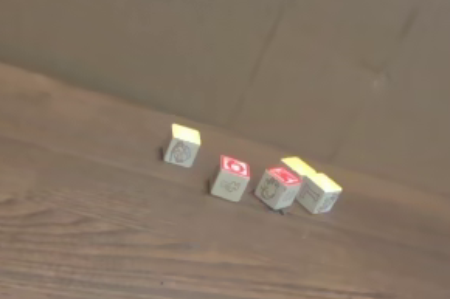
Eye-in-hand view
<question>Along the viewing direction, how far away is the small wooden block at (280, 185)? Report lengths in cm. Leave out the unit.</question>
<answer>49.5</answer>
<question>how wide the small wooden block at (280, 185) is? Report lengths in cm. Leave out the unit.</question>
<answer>3.7</answer>
